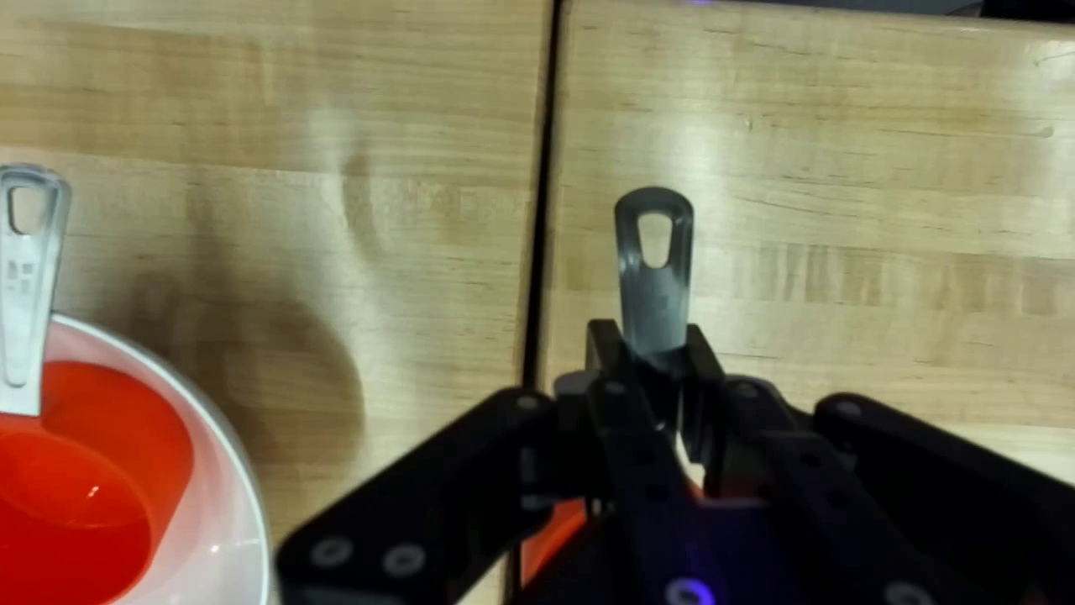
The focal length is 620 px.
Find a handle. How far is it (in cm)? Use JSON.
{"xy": [28, 249], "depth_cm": 18.5}
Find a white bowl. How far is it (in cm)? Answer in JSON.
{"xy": [214, 557], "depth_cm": 26.0}
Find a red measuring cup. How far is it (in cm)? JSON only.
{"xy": [95, 439], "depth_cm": 21.2}
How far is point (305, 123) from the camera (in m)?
0.260
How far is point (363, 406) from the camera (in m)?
0.280
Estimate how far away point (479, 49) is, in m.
0.259
